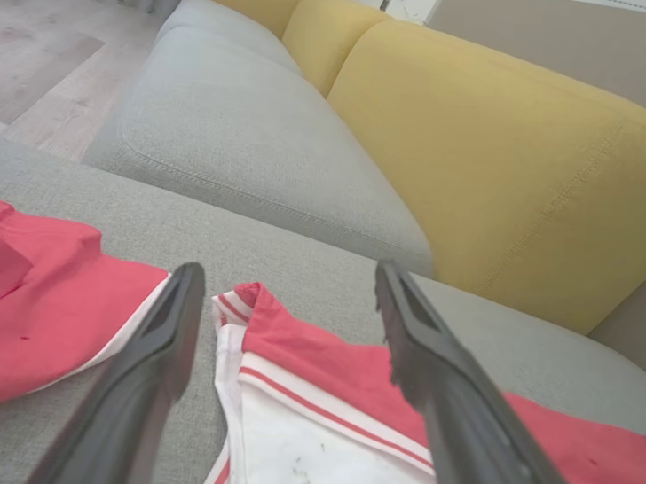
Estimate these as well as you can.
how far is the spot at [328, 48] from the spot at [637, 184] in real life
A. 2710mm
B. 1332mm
B
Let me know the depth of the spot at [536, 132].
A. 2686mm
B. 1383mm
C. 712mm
C
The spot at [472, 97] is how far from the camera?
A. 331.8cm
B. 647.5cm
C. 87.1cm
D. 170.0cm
C
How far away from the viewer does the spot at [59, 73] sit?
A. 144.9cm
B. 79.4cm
A
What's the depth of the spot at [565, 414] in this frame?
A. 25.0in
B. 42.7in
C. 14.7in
C
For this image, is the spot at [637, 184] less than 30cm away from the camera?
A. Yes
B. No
B
